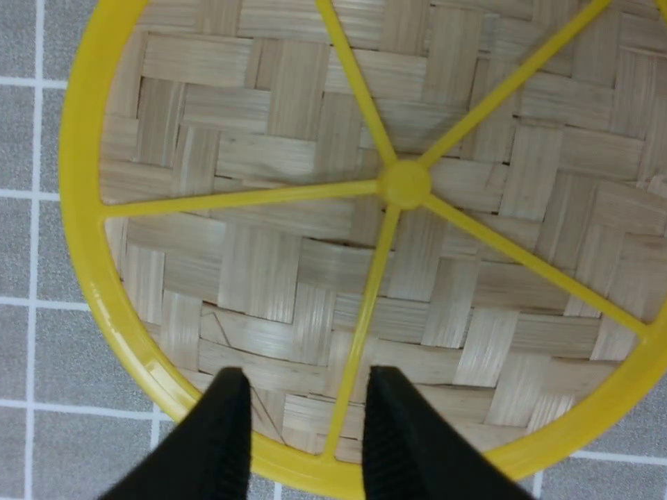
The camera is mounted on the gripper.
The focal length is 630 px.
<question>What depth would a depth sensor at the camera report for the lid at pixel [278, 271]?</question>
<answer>Approximately 197 mm</answer>
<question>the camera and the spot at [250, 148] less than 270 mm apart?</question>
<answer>Yes</answer>
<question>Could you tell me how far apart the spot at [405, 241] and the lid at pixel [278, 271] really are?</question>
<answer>Approximately 41 mm</answer>
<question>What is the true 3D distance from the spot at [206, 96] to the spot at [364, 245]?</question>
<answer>Approximately 67 mm</answer>
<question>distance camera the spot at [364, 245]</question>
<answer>Approximately 197 mm</answer>
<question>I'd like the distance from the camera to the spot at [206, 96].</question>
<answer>Approximately 192 mm</answer>
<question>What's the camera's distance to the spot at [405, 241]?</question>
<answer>Approximately 196 mm</answer>
